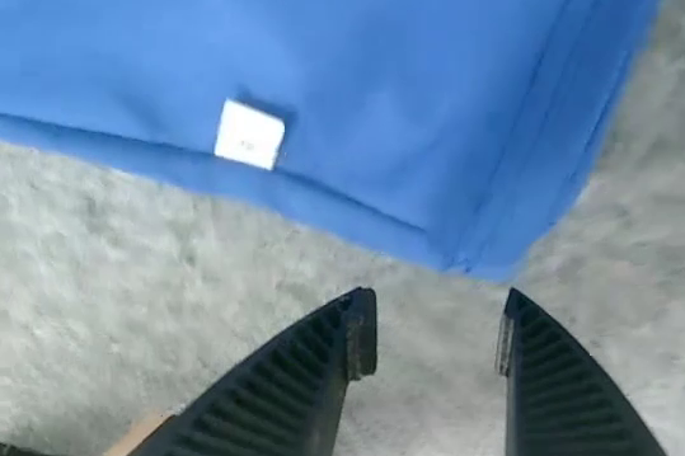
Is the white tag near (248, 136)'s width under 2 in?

yes

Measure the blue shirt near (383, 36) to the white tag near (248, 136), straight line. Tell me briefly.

Approximately 1.9 in.

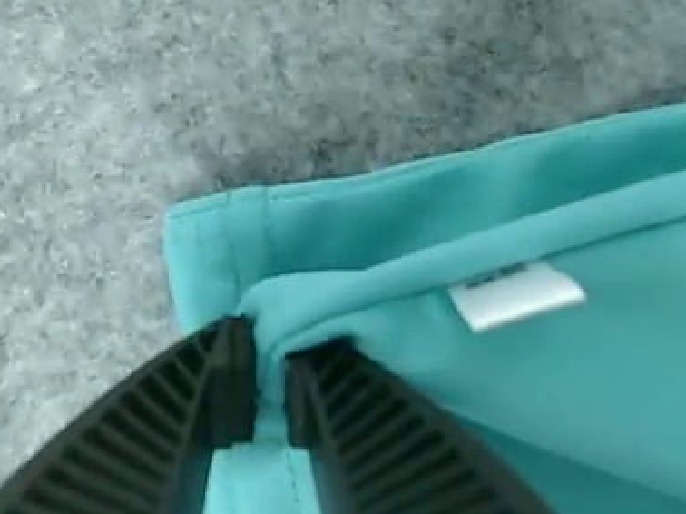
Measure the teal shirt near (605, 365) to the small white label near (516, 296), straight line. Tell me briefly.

Approximately 0.8 in.

